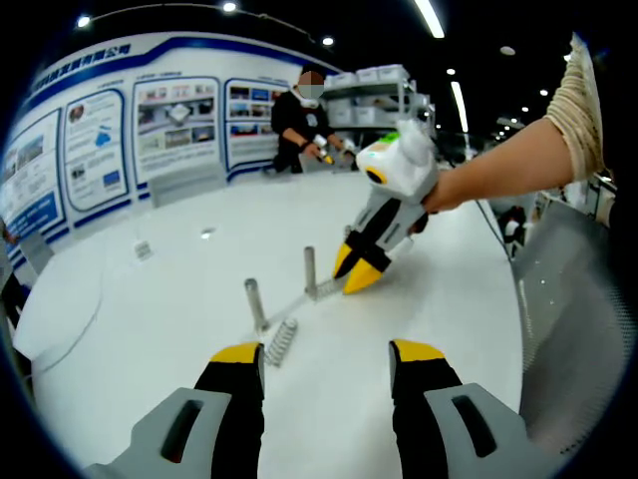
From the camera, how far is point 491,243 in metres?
0.361

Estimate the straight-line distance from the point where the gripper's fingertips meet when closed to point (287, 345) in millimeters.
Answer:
81

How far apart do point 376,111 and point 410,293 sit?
2627 mm

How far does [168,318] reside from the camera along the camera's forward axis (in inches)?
7.65

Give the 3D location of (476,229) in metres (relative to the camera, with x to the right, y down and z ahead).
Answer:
(0.398, -0.041, 0.444)

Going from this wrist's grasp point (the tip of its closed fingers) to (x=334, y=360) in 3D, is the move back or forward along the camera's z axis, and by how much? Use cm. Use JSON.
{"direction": "forward", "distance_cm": 4.9}

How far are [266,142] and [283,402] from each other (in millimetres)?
2658

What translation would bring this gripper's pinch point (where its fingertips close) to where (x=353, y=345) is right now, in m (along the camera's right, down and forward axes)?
(0.025, 0.036, 0.064)

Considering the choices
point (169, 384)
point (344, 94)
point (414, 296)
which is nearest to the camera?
point (169, 384)

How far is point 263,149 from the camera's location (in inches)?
91.01

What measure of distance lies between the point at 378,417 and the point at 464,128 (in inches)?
240.89

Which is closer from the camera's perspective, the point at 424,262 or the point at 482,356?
the point at 482,356

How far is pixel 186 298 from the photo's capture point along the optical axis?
0.760ft

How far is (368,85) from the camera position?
1935 mm

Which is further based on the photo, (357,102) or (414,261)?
(357,102)

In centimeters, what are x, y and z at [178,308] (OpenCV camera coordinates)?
(-18.1, 8.1, 21.2)

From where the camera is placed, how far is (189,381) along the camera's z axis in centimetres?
12.9

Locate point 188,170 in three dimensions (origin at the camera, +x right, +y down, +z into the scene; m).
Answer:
(-0.674, -0.375, 0.862)

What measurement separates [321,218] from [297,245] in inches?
6.13

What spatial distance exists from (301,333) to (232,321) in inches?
3.05

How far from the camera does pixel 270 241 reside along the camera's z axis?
0.389m

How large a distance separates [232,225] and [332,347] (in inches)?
15.83

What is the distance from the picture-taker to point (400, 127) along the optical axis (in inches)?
6.99

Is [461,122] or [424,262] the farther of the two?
[461,122]

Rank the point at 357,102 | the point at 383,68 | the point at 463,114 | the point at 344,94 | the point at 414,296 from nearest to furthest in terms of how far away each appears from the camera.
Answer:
the point at 414,296 → the point at 383,68 → the point at 344,94 → the point at 357,102 → the point at 463,114

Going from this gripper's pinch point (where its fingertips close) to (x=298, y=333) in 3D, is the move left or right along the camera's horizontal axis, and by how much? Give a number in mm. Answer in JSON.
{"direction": "left", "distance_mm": 27}

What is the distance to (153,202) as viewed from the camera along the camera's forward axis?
0.733 metres
